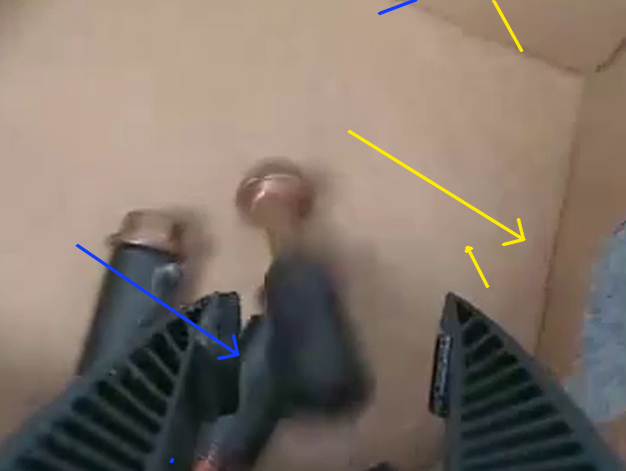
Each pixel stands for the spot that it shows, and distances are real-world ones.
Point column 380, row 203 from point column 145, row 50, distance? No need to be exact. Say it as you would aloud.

Eight centimetres.

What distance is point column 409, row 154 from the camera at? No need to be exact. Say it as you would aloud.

Twenty-three centimetres.

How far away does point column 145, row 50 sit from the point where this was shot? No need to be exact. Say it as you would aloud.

Twenty-two centimetres.

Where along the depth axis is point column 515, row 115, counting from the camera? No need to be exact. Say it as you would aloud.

Twenty-four centimetres.

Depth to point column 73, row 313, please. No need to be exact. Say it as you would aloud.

Twenty centimetres.

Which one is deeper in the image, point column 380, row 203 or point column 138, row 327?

Point column 380, row 203.

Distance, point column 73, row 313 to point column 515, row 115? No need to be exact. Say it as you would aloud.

Fourteen centimetres.

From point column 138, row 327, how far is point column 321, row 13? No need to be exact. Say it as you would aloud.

Eleven centimetres.

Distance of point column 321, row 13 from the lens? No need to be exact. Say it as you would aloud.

Twenty-three centimetres.

